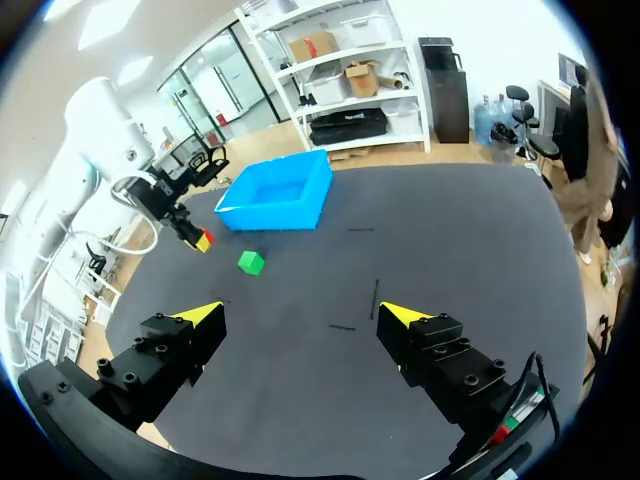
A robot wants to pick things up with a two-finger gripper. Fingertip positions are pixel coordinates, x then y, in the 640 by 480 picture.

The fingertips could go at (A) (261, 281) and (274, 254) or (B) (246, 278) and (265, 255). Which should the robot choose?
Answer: B

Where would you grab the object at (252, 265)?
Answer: [[247, 283], [262, 249]]

